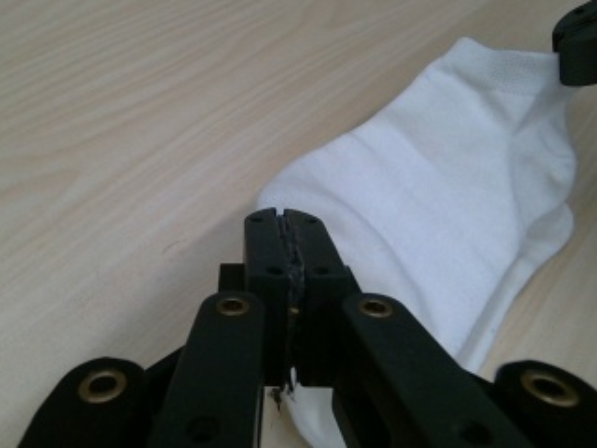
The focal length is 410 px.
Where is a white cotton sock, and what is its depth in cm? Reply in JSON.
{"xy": [433, 189], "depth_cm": 19.6}
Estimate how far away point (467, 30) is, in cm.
30.7
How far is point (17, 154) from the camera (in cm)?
18.9
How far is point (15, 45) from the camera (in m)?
0.226
